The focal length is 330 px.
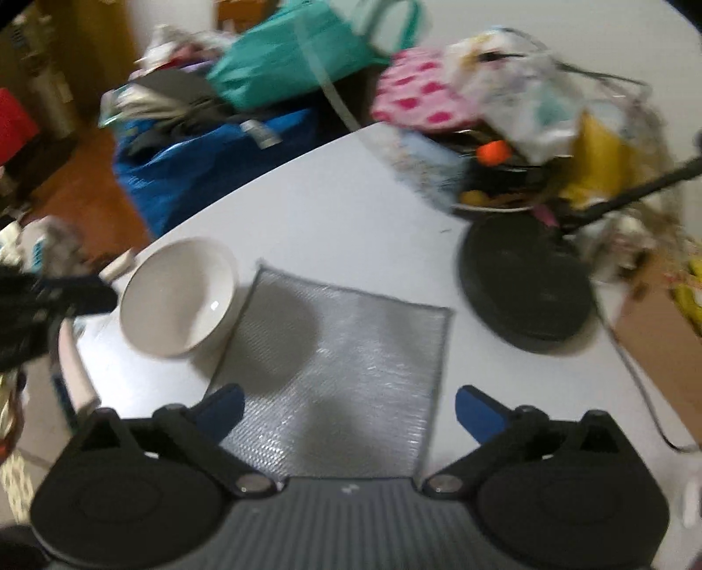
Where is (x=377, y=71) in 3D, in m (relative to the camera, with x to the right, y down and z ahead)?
(0.044, -0.415, 0.465)

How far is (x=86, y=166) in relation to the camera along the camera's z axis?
5.583 ft

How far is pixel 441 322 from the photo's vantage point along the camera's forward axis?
300 millimetres

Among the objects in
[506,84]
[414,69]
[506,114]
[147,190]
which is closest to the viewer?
[506,84]

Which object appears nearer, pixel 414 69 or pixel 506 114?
pixel 506 114

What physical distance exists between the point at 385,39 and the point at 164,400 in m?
0.68

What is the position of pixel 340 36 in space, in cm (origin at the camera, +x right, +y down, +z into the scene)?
(-1.9, -43.3, 38.9)

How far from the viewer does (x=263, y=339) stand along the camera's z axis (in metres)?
0.29

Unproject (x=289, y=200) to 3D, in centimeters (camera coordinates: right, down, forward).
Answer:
(-7.5, -13.1, 37.9)

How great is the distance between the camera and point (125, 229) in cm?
133.0

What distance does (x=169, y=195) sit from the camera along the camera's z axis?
45.5 centimetres

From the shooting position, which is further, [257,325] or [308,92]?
[308,92]

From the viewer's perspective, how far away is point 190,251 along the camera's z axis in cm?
27.0

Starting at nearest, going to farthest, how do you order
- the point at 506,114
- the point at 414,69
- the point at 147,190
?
1. the point at 506,114
2. the point at 414,69
3. the point at 147,190

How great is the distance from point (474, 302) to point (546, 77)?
25.2 cm

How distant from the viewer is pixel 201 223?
0.36m

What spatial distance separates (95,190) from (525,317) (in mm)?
2331

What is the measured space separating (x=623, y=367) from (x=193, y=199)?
2.137ft

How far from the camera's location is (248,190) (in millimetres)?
389

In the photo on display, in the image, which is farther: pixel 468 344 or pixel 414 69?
pixel 414 69

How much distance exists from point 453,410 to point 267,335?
17.8 cm

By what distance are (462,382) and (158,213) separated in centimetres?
52.5

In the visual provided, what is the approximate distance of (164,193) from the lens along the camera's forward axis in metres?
0.45
